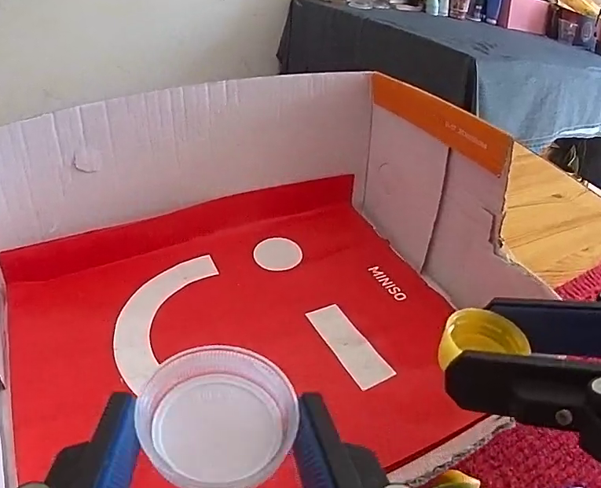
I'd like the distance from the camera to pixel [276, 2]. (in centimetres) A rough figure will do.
120 centimetres
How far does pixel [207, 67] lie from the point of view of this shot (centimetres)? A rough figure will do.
122 centimetres
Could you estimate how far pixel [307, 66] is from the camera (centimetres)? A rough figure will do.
120 centimetres
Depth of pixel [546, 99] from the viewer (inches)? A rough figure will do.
36 inches
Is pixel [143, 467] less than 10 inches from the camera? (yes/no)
yes
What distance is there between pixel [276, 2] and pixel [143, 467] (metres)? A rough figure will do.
1.27 metres
